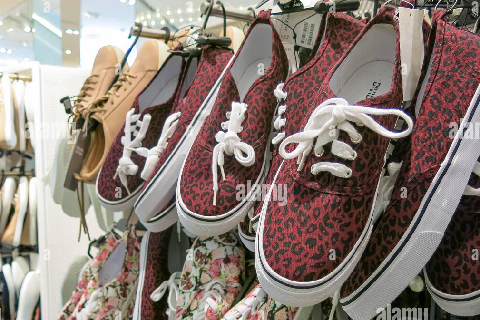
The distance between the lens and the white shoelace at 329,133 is 0.574 metres.
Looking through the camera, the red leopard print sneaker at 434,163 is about 0.552 metres away.
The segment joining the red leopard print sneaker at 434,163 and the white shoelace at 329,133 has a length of 0.091 metres.
